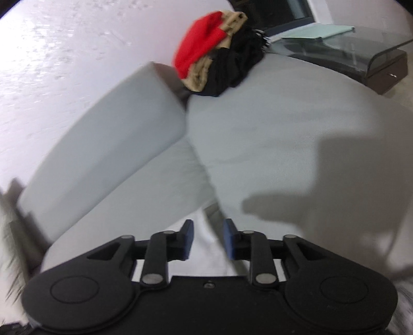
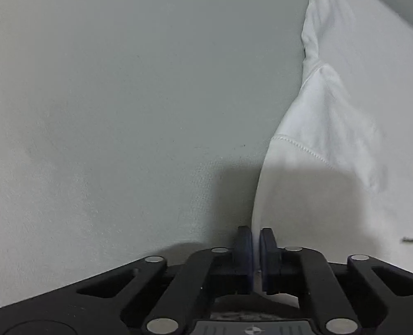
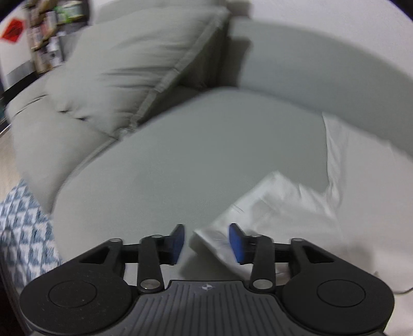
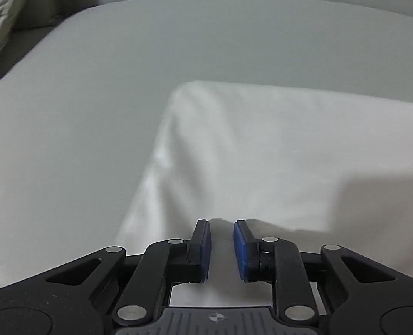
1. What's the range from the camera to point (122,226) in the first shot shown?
Roughly 44.8 cm.
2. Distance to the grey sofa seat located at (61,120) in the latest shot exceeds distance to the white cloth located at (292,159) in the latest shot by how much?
I'd say 7.2 cm.
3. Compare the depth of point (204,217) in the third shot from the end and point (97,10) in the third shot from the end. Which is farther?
That's point (97,10) in the third shot from the end.
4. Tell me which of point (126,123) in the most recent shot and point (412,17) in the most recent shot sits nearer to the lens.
Point (126,123) in the most recent shot, it seems.
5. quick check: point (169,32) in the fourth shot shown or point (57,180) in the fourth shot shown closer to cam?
The nearer one is point (57,180) in the fourth shot shown.
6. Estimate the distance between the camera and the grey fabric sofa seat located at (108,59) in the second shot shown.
About 18.4 cm from the camera.
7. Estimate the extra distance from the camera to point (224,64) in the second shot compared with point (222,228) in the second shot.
The gap is 4.9 cm.
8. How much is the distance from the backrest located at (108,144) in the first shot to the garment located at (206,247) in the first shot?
~54.1 cm
